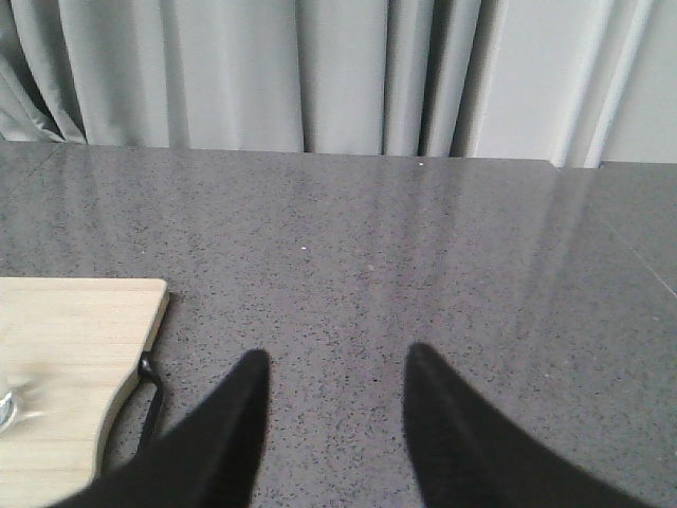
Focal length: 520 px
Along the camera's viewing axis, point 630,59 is 26.1 in out.
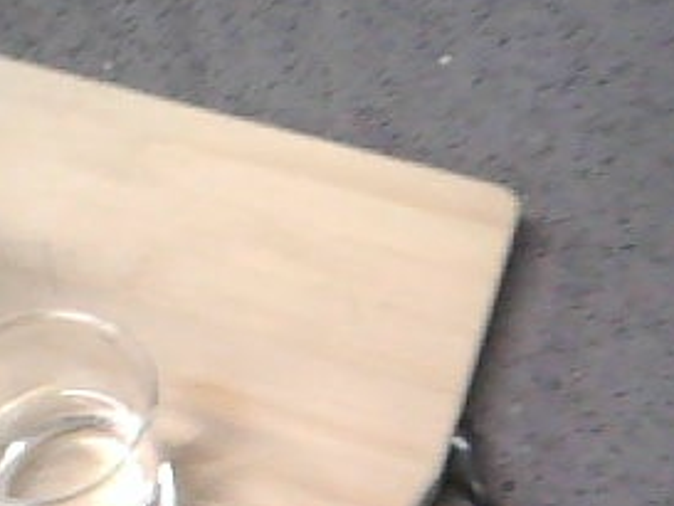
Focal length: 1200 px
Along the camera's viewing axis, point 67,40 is 17.0 in out.
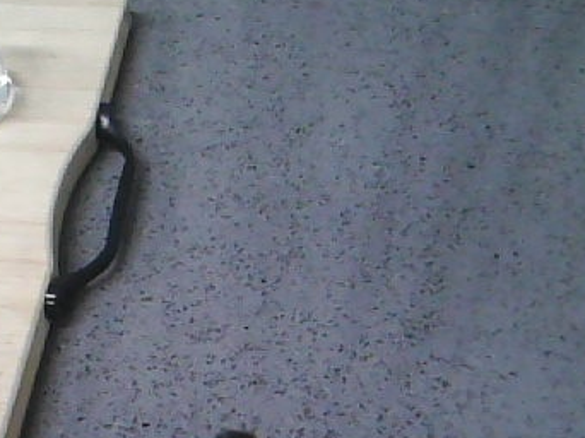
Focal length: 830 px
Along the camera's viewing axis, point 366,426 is 11.7 in out.
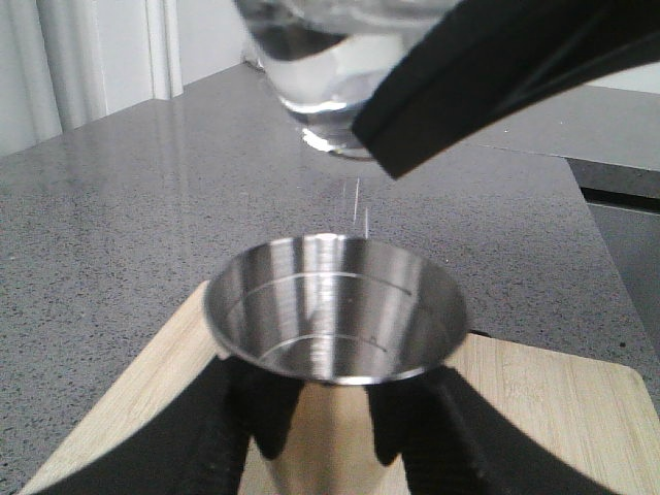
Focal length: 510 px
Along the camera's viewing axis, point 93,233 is 17.0 in out.
